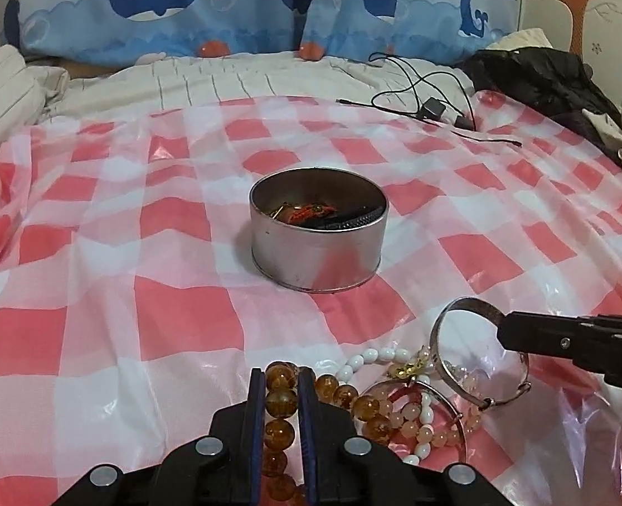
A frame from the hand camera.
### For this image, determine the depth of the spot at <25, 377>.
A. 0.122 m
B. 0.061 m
A

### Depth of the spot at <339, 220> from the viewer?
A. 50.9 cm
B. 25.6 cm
B

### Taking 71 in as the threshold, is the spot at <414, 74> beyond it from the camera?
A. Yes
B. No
B

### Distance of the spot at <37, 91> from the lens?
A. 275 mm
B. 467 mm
B

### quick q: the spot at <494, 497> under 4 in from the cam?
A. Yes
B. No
A

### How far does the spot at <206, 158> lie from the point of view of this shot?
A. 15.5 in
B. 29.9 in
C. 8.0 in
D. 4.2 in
A

